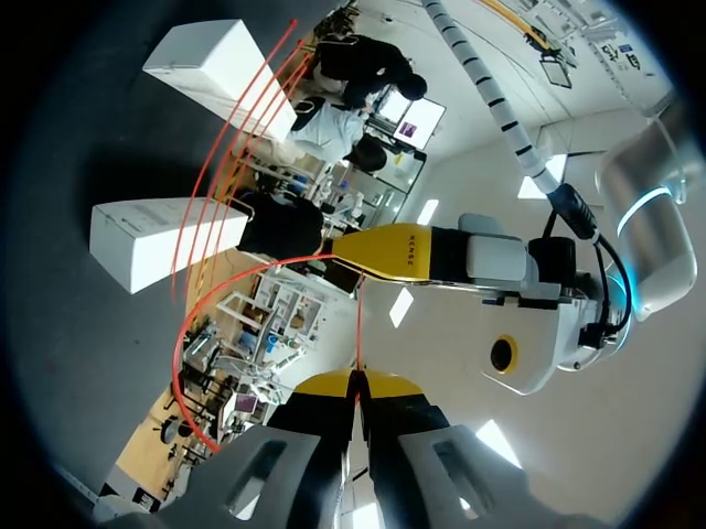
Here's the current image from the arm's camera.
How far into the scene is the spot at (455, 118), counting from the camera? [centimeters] 301.8 centimeters
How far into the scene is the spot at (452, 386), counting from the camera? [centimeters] 192.8 centimeters
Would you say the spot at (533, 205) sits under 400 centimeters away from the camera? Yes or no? yes
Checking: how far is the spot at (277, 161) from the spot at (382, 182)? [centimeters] 465.4 centimeters
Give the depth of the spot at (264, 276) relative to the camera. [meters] 4.475 meters
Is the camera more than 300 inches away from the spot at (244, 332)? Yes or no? no
